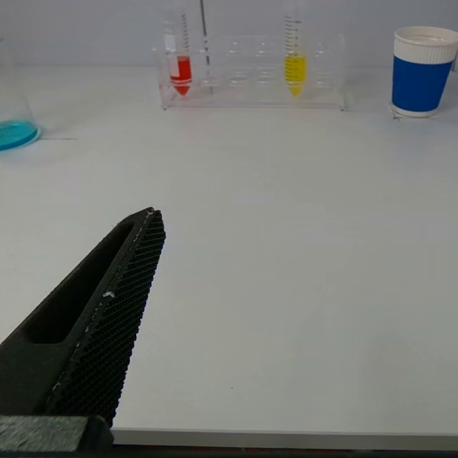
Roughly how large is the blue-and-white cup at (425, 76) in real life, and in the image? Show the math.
Actual size: about 10.9 cm
Opposite edges: (424, 116), (428, 27)
Size in the image = sqrt((428 - 424)^2 + (116 - 27)^2) = 89 px
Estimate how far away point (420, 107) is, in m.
0.507
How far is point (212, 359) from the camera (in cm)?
24.6
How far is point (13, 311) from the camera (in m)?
0.275
